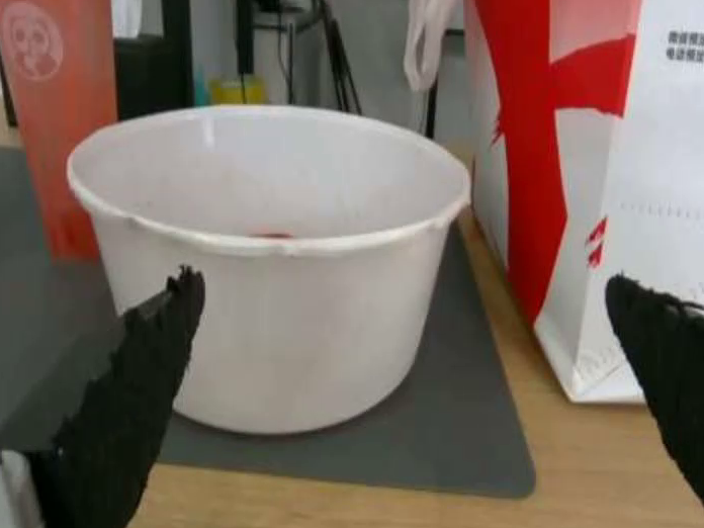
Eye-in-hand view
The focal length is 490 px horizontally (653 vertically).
Operator: the surface at (569, 319) vs the surface at (95, 61), which is further away
Robot: the surface at (95, 61)
Operator: From the camera's point of view, is the surface at (601, 387) more than 0.6 m away? Answer yes or no.
Robot: no
Operator: What's the additional depth of the surface at (59, 103) compared with the surface at (577, 322)?
Robot: approx. 0.072 m
Operator: Tell me the distance between the camera and the surface at (28, 135).
Robot: approx. 0.364 m
Operator: Give the depth of the surface at (282, 160) relative to the camera.
Robot: approx. 0.403 m
Operator: Straight-line distance, the surface at (577, 322) to the surface at (601, 387)?
Robot: approx. 0.039 m
